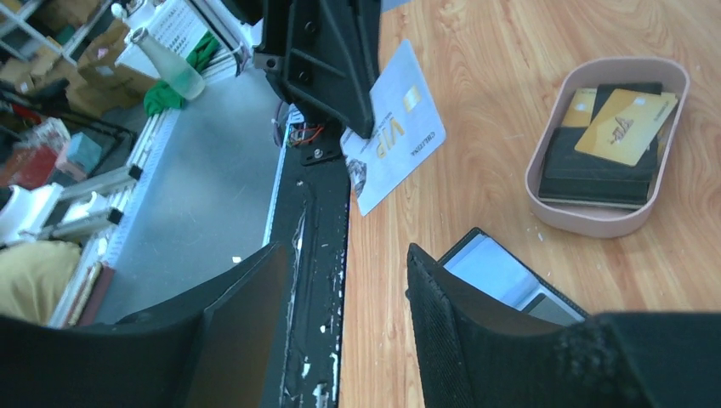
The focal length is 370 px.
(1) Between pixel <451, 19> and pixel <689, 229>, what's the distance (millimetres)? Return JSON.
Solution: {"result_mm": 455}
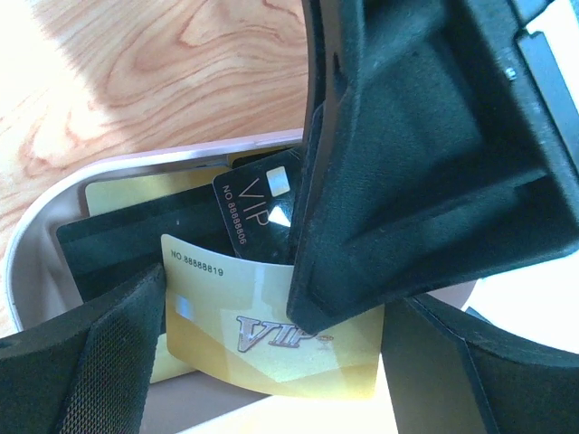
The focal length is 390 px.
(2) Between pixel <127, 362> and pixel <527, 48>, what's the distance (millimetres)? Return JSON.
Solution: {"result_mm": 108}
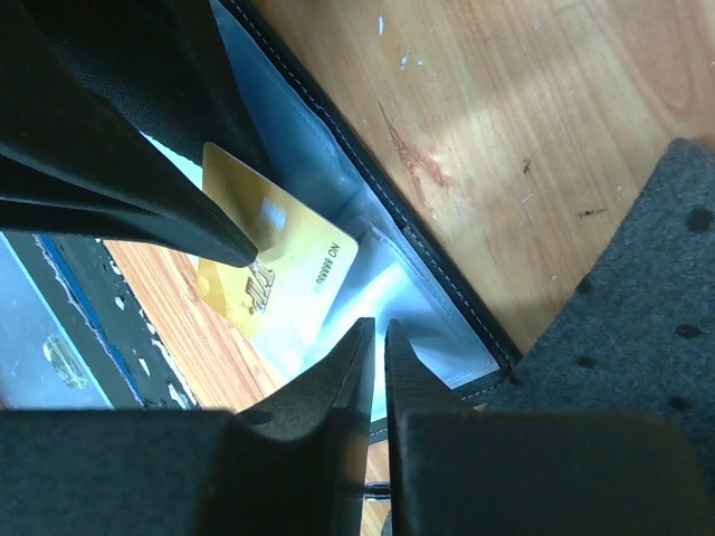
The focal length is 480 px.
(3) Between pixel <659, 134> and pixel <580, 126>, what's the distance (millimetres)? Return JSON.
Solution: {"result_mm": 16}
